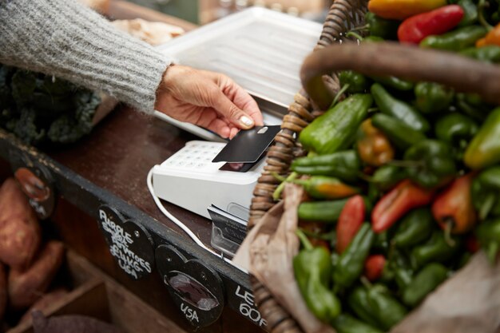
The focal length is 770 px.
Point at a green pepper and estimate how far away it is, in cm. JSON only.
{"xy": [315, 280], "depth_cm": 75.7}
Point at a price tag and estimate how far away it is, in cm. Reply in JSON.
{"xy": [191, 286], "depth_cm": 98.3}
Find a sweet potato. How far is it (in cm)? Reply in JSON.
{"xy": [34, 276], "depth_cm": 120.5}
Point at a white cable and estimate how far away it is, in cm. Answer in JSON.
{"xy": [183, 224], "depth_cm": 99.9}
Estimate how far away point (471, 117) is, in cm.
76.2
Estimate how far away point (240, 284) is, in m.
0.915
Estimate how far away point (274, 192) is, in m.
0.833
